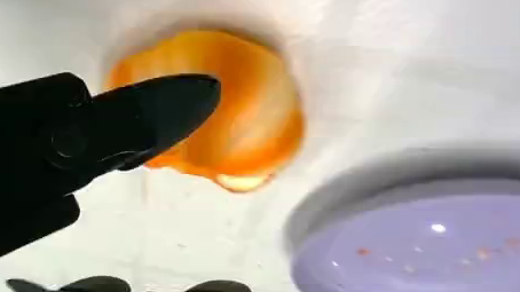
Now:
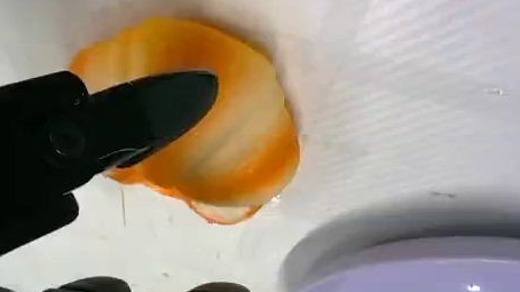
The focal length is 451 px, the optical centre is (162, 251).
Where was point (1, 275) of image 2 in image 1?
[20, 266]
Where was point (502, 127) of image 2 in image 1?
[462, 93]
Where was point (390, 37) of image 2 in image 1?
[374, 32]
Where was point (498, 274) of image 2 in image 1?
[466, 209]
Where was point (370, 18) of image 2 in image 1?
[359, 19]
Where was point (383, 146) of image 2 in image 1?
[371, 115]
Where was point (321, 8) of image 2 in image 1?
[320, 14]
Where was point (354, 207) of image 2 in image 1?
[348, 168]
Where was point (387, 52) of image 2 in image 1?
[373, 43]
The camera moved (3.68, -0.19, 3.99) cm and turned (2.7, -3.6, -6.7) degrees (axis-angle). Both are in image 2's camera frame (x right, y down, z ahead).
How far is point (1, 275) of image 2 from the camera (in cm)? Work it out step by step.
Match in image 1: (20, 266)
Lens distortion: small
Corrected for the turn = (20, 266) rotated by (-2.7, 3.6, 6.7) degrees = (48, 272)
Disparity in x = 48 - 1 = 47 px
Pixels from centre = 48 - 162 = -114 px
Depth = (focal length * move right - pixels from centre * move ahead) / disparity = (451 * 3.68 - (-114) * 3.99) / 47 = (1659.68 - (-454.86)) / 47 = 2114.54 / 47 = 45.0 cm
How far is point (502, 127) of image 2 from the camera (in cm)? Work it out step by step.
Match in image 1: (462, 93)
Lens distortion: too large to triangulate
Depth by eye ~ 16.2 cm
